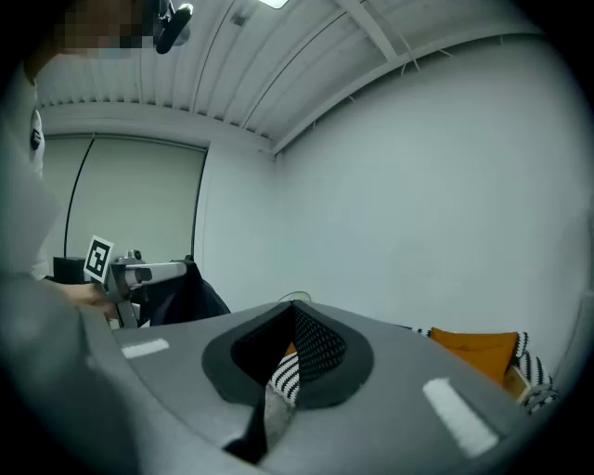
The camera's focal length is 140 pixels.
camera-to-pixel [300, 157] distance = 2.02 metres
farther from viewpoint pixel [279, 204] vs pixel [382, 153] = Pixel [279, 204]
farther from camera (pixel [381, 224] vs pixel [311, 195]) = Pixel [311, 195]
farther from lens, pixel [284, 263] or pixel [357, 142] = Pixel [284, 263]
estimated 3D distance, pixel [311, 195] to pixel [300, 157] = 0.73 metres
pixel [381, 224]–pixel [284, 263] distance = 1.43 metres
